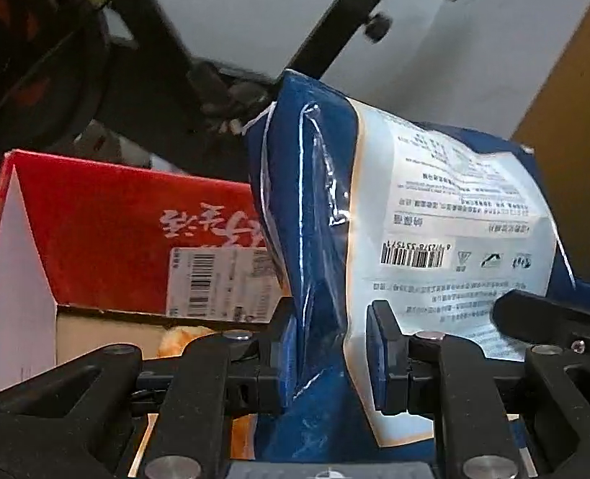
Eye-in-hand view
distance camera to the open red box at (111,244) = 30.7 centimetres.
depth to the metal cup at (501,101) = Metal cup not found.
